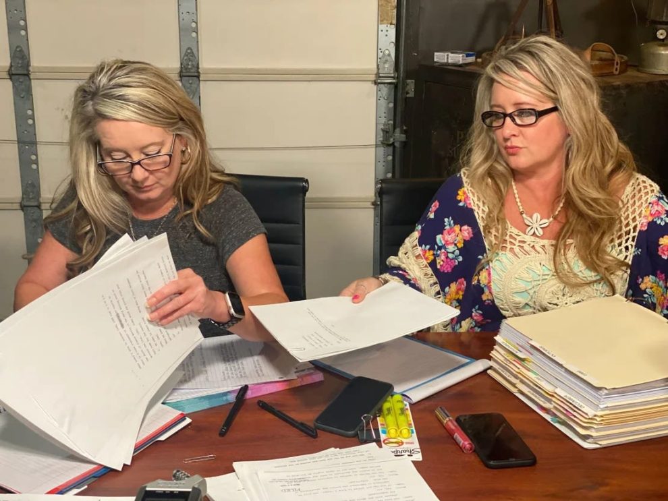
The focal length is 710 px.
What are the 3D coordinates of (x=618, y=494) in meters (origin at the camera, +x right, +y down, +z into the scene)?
(0.40, 0.35, 1.01)

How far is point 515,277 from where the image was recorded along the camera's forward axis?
1.77 m

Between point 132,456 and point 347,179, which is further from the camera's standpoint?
point 347,179

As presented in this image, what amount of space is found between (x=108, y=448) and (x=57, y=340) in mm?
182

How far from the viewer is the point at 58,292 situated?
105 cm

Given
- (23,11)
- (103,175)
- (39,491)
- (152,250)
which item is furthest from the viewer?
(23,11)

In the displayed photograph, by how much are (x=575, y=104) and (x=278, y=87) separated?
1.78m

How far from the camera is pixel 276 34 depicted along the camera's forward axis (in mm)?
3188

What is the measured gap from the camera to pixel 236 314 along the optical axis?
139 centimetres

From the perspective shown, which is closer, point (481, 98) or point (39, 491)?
point (39, 491)

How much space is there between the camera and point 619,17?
3.46 m

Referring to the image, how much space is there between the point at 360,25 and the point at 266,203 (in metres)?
1.51

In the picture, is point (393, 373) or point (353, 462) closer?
point (353, 462)

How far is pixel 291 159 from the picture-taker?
335 cm

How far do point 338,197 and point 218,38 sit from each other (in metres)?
0.91

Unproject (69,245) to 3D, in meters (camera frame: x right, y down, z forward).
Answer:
(-0.67, -0.01, 1.80)

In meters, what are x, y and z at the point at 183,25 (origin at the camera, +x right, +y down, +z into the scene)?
(-0.66, -0.98, 3.12)

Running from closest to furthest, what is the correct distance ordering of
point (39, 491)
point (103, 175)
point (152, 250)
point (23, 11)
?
1. point (39, 491)
2. point (152, 250)
3. point (103, 175)
4. point (23, 11)

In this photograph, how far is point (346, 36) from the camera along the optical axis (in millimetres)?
3213

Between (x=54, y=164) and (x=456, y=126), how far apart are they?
5.91 feet

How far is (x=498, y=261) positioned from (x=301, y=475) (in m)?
0.94

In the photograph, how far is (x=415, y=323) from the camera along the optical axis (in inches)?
49.3

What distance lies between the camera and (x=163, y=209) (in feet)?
5.87
